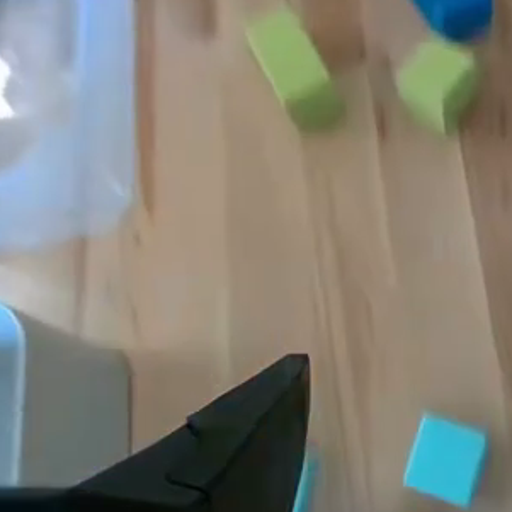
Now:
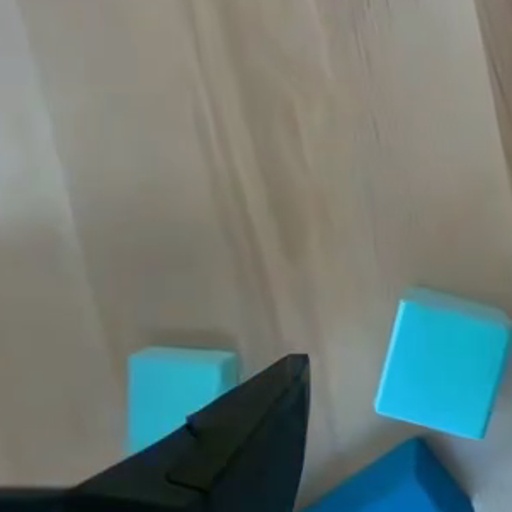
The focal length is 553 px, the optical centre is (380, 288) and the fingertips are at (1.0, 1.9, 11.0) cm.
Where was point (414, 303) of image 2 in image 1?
[430, 419]
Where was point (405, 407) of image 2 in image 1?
[421, 482]
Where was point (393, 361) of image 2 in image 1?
[416, 453]
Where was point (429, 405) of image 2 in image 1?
[436, 483]
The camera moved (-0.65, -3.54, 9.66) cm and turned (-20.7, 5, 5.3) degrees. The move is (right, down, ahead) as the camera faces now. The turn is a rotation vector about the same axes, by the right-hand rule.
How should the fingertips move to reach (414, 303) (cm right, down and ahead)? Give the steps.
In image 1: (430, 419)
Lens distortion: small
With the camera's turn undone = (430, 419) rotated by (20.7, -5, -5.3) degrees = (383, 214)
Shift in y = 214 − 303 = -89 px
Pixels from centre = 214 − 288 = -74 px
Depth = (focal length × move down − pixels from centre × move ahead) / shift = (553 × (-3.54) − (-74) × 9.66) / (-89) = (-1957.62 − (-714.84)) / (-89) = -1242.78 / (-89) = 14.0 cm
Right of the camera = (x − centre x) × depth / focal length = (414 − 380) × 14.0 / 553 = 0.9 cm
Down from the camera = (y − centre y) × depth / focal length = (303 − 288) × 14.0 / 553 = 0.4 cm
Offset = (right, down, depth) − fingertips = (0.9, 0.4, 14.0) − (1.0, 1.9, 11.0) = (-0.1, -1.5, 3.0) cm
If I closed now, would that point be between the fingertips? no
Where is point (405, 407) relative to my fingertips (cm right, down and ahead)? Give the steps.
In image 1: (421, 482)
Lens distortion: small
With the camera's turn undone = (421, 482) rotated by (20.7, -5, -5.3) degrees = (379, 273)
Shift in y = 273 − 407 = -134 px
Pixels from centre = 273 − 288 = -15 px
Depth = (focal length × move down − pixels from centre × move ahead) / shift = (553 × (-3.54) − (-15) × 9.66) / (-134) = (-1957.62 − (-144.9)) / (-134) = -1812.72 / (-134) = 13.5 cm
Right of the camera = (x − centre x) × depth / focal length = (405 − 380) × 13.5 / 553 = 0.6 cm
Down from the camera = (y − centre y) × depth / focal length = (407 − 288) × 13.5 / 553 = 2.9 cm
Offset = (right, down, depth) − fingertips = (0.6, 2.9, 13.5) − (1.0, 1.9, 11.0) = (-0.4, 1.0, 2.5) cm
If I closed now, would that point be between the fingertips? no
